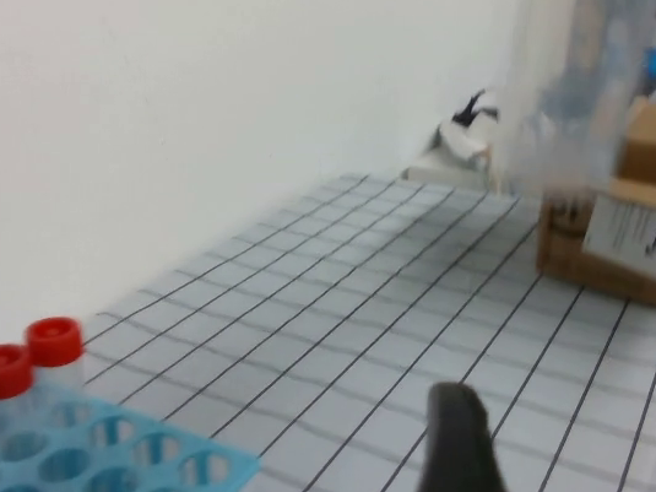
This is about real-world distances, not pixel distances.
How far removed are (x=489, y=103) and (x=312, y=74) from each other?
1.864 feet

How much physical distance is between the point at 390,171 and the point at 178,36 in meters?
0.569

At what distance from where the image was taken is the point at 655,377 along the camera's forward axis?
21.45 inches

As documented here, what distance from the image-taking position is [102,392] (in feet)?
1.783

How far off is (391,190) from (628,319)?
41.1 cm

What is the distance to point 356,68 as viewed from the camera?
1023mm

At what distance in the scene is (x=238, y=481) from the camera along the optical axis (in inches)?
14.81

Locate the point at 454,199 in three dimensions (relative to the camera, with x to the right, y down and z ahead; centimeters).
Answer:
(15.8, -5.8, 93.1)

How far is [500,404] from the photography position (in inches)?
20.30

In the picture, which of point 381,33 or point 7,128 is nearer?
point 7,128

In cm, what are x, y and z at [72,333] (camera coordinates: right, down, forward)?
(-13.8, 4.7, 40.9)

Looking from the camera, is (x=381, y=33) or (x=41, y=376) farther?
(x=381, y=33)

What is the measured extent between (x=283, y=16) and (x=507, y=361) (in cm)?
47.9

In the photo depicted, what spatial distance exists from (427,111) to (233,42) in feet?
1.951

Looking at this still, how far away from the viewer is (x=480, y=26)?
1.450 metres

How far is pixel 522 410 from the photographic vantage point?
20.03 inches

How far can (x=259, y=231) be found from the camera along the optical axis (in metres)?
0.850

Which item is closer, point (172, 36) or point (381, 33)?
point (172, 36)

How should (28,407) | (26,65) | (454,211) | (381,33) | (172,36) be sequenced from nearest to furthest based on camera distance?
(28,407)
(26,65)
(172,36)
(454,211)
(381,33)

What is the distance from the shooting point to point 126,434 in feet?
1.375

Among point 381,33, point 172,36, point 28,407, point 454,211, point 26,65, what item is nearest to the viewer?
point 28,407

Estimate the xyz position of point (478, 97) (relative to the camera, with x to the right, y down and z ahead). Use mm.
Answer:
(277, -273, 1370)

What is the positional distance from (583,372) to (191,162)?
1.382 feet
